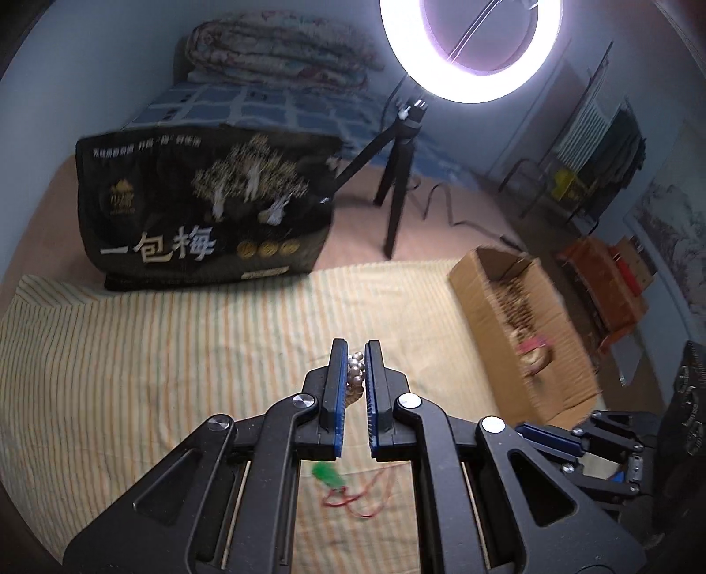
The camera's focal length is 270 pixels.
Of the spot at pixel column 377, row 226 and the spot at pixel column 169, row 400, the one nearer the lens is the spot at pixel column 169, row 400.
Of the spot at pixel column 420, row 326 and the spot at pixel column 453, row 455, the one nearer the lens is the spot at pixel column 453, row 455.
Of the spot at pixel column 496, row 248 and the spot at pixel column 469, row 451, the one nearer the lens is the spot at pixel column 469, row 451.
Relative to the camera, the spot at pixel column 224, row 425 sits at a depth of six centimetres.
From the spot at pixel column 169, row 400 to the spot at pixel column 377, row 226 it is thirty-four centimetres.
